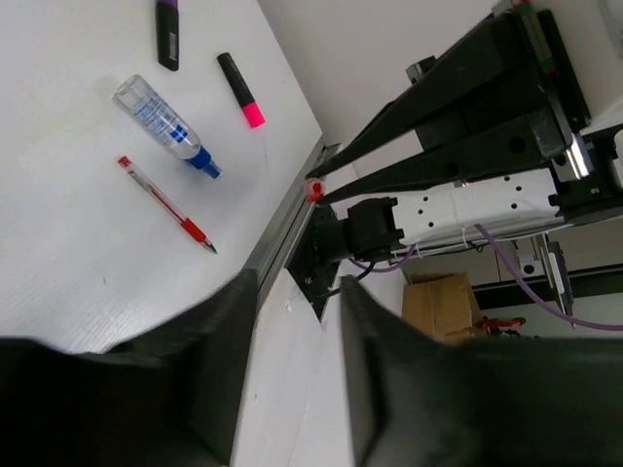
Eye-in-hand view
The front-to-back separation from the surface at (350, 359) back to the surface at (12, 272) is 0.160 m.
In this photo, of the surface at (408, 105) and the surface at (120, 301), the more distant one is the surface at (120, 301).
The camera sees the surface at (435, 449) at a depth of 0.042 m.
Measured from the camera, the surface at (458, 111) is 0.183 m away.
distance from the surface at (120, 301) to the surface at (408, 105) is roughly 0.270 m
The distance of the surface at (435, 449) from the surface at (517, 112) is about 0.159 m.
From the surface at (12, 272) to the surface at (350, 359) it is 0.264 m.
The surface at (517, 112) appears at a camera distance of 0.160 m.
